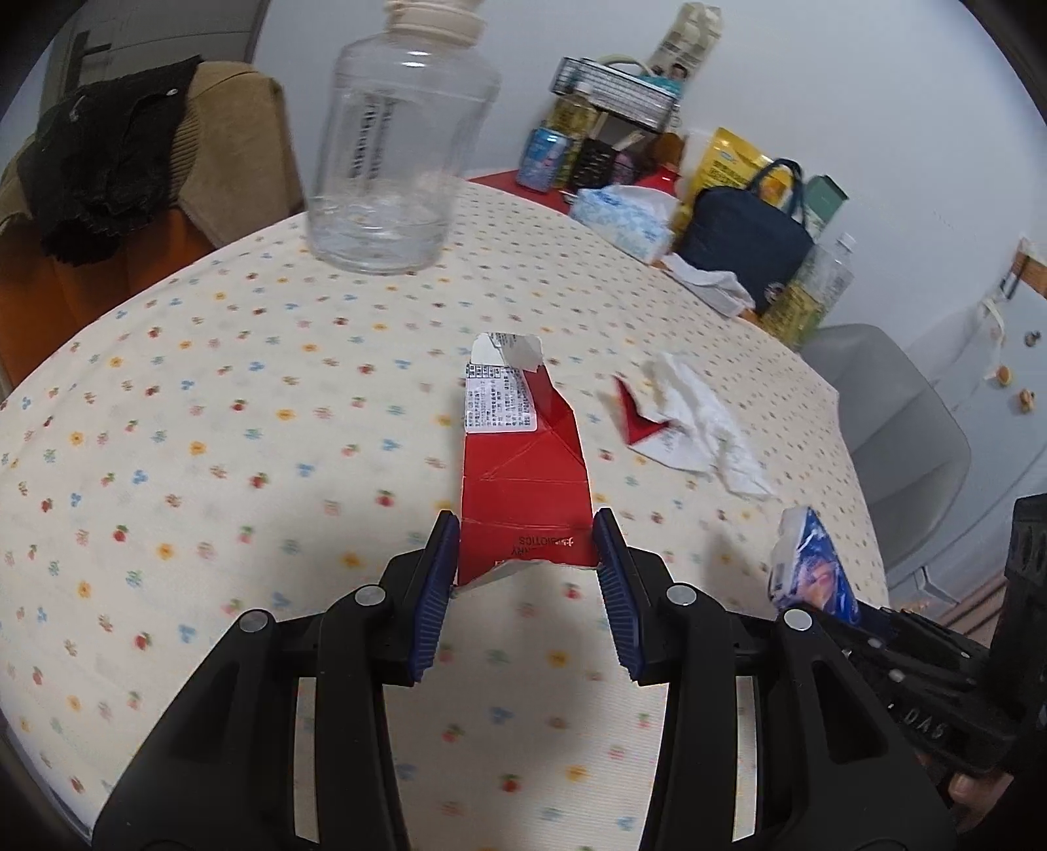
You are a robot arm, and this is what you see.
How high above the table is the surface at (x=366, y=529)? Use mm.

0

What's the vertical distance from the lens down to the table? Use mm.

152

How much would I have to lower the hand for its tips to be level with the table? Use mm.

40

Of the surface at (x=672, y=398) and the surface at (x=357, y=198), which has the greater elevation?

surface at (x=357, y=198)

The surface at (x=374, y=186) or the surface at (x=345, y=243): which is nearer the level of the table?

surface at (x=345, y=243)

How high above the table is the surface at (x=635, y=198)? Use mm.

76

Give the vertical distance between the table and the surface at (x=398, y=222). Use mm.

38

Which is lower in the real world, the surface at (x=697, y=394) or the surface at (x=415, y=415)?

surface at (x=415, y=415)

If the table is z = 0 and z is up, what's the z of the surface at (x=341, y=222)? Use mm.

33

